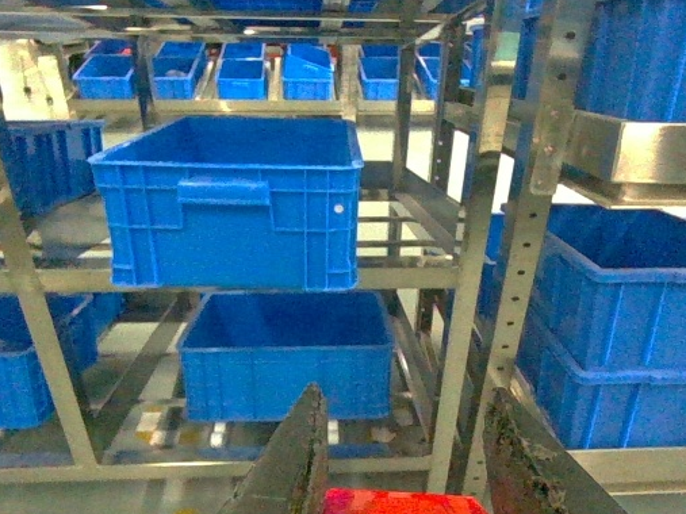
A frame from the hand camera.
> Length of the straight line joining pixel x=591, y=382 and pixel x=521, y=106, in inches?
17.2 inches.
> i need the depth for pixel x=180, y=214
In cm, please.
64.2 centimetres.
